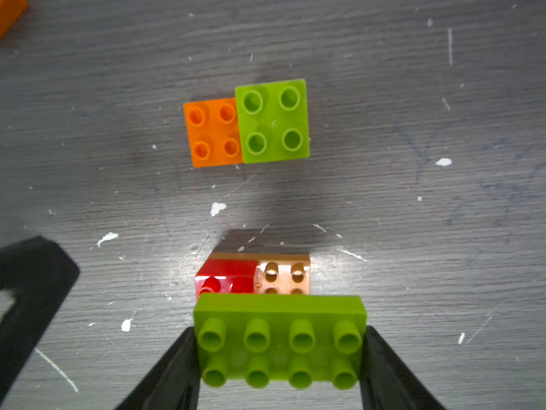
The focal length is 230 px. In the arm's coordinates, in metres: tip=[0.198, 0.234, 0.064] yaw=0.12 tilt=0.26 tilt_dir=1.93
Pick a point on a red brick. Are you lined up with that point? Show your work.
Red brick: pixel (225, 276)
Where the gripper would land: (288, 337)
Error right in the picture: about -0.034 m
Error up in the picture: about 0.010 m
Picture right, in the arm's axes = (cos(yaw), sin(yaw)) = (cos(0.12), sin(0.12)) = (0.993, 0.120)
Picture up, in the arm's axes = (-sin(yaw), cos(yaw)) = (-0.120, 0.993)
Move = error right * picture right + error up * picture up = -0.034 * (0.993, 0.120) + 0.010 * (-0.120, 0.993) = (-0.035, 0.006) m
Target = tip + move = (0.198, 0.234) + (-0.035, 0.006) = (0.163, 0.240) m
Distance to move = sqrt((-0.035)^2 + 0.006^2) = 0.036 m
Lined up (within 0.02 m)? 0.036 >= 0.02, so no
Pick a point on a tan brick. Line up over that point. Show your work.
Tan brick: pixel (284, 273)
Where the gripper would land: (288, 337)
Error right in the picture: about -0.004 m
Error up in the picture: about 0.006 m
Picture right, in the arm's axes = (cos(yaw), sin(yaw)) = (cos(0.12), sin(0.12)) = (0.993, 0.120)
Picture up, in the arm's axes = (-sin(yaw), cos(yaw)) = (-0.120, 0.993)
Move = error right * picture right + error up * picture up = -0.004 * (0.993, 0.120) + 0.006 * (-0.120, 0.993) = (-0.005, 0.005) m
Target = tip + move = (0.198, 0.234) + (-0.005, 0.005) = (0.193, 0.239) m
Distance to move = sqrt((-0.005)^2 + 0.005^2) = 0.007 m
Lined up to begin with (within 0.02 m)? 0.007 < 0.02, so yes
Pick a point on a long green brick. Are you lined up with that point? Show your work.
Long green brick: pixel (281, 330)
Where the gripper would land: (288, 337)
Error right in the picture: about -0.002 m
Error up in the picture: about 0.012 m
Picture right, in the arm's axes = (cos(yaw), sin(yaw)) = (cos(0.12), sin(0.12)) = (0.993, 0.120)
Picture up, in the arm's axes = (-sin(yaw), cos(yaw)) = (-0.120, 0.993)
Move = error right * picture right + error up * picture up = -0.002 * (0.993, 0.120) + 0.012 * (-0.120, 0.993) = (-0.003, 0.012) m
Target = tip + move = (0.198, 0.234) + (-0.003, 0.012) = (0.195, 0.246) m
Distance to move = sqrt((-0.003)^2 + 0.012^2) = 0.012 m
Lined up (within 0.02 m)? 0.012 < 0.02, so yes
